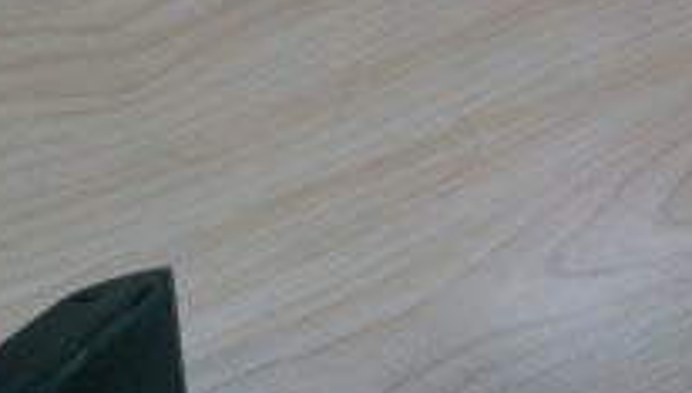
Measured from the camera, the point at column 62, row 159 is 166 mm away.
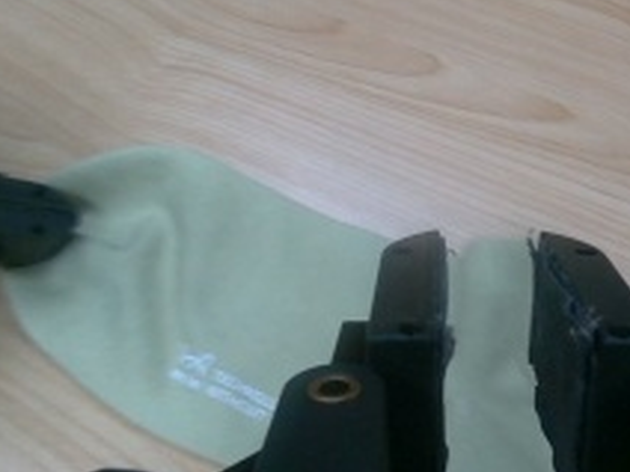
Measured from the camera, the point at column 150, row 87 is 247 mm away.
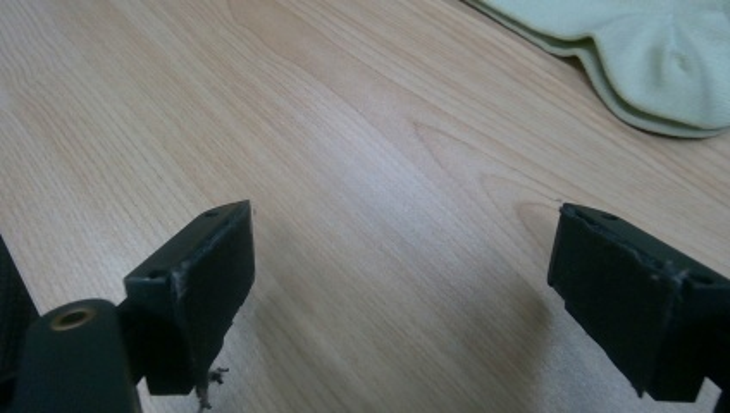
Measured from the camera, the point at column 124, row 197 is 126 mm away.
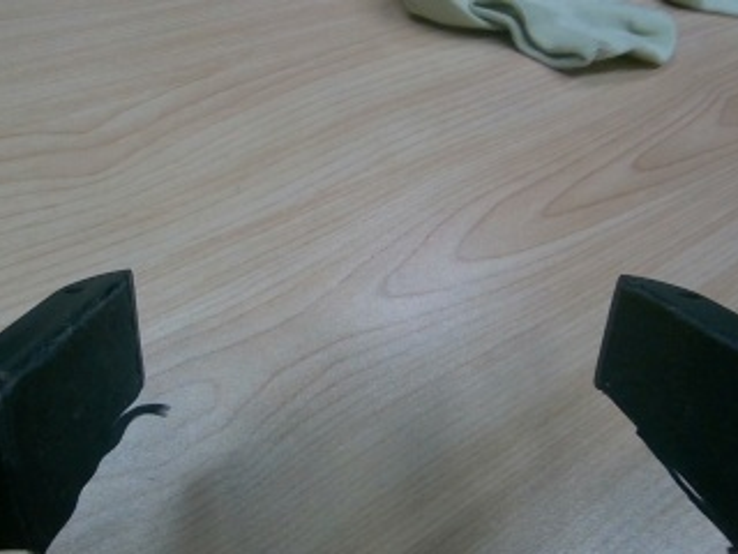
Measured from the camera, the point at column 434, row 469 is 116 mm away.
